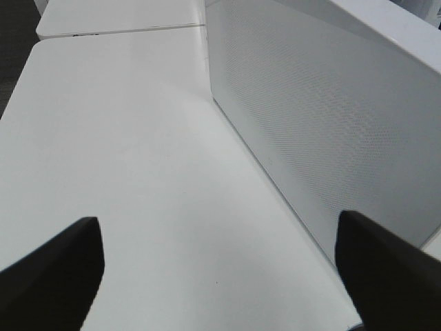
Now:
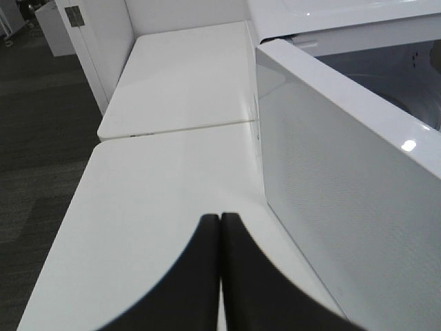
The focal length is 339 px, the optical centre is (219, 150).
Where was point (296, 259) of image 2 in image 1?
[235, 145]
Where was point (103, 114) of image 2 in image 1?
[41, 14]
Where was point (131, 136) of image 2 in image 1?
[73, 35]
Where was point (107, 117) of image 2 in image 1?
[47, 15]
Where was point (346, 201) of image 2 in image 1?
[277, 70]
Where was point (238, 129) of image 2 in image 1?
[188, 33]
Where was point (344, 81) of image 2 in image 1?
out of view
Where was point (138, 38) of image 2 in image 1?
out of view
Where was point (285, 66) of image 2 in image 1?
out of view
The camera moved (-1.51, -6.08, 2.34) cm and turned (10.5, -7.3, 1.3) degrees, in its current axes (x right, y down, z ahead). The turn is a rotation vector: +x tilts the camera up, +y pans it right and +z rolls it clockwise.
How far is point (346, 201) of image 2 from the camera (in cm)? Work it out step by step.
Same point in image 1: (277, 70)
Lens distortion: small
Without the rotation = (277, 70) rotated by (-10.5, 7.3, -1.3) degrees = (319, 130)
Shift in y = 130 - 201 = -71 px
Pixels from centre = 130 - 150 = -20 px
Depth = (focal length · move down - pixels from centre · move ahead) / shift = (339 · (-6.08) - (-20) · 2.34) / (-71) = (-2061.12 - (-46.8)) / (-71) = -2014.32 / (-71) = 28.4 cm
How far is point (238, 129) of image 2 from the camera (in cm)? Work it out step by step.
Same point in image 1: (188, 33)
Lens distortion: small
Without the rotation = (188, 33) rotated by (-10.5, 7.3, -1.3) degrees = (230, 100)
Shift in y = 100 - 129 = -29 px
Pixels from centre = 100 - 150 = -50 px
Depth = (focal length · move down - pixels from centre · move ahead) / shift = (339 · (-6.08) - (-50) · 2.34) / (-29) = (-2061.12 - (-117)) / (-29) = -1944.12 / (-29) = 67.0 cm
